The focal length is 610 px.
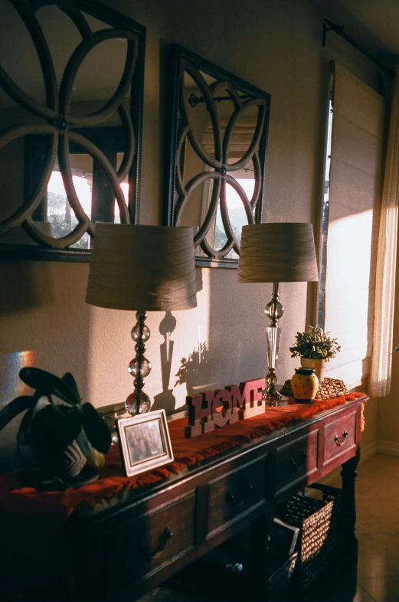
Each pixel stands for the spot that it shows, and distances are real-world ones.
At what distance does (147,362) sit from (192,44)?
125 cm

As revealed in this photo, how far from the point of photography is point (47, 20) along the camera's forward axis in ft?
5.50

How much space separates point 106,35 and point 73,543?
144 cm

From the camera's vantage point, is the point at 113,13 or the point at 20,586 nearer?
the point at 20,586

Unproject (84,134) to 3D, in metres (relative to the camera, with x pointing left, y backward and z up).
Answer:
(0.34, -1.82, 0.50)

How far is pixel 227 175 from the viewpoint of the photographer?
2.50m

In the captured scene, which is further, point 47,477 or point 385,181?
point 385,181

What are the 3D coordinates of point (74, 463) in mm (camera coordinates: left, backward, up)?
(294, -1439, -384)

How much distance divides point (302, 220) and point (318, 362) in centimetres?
84

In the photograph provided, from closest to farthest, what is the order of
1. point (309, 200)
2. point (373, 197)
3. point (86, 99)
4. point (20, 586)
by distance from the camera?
1. point (20, 586)
2. point (86, 99)
3. point (309, 200)
4. point (373, 197)

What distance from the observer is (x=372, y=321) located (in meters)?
4.09

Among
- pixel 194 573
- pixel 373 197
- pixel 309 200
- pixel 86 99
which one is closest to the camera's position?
pixel 86 99

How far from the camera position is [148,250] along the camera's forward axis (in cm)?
157

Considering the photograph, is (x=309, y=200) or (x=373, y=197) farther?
(x=373, y=197)

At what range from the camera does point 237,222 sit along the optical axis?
2586 mm

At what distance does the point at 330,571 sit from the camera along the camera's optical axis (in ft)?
8.54

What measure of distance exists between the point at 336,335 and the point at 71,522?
252 cm

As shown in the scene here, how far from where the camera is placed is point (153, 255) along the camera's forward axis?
5.16 ft

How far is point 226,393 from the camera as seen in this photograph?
2057 mm

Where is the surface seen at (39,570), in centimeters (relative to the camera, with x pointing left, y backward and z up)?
(35, -133, -59)

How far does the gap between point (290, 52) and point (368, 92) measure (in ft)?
3.39

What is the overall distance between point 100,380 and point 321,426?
93cm

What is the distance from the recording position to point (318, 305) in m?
3.38
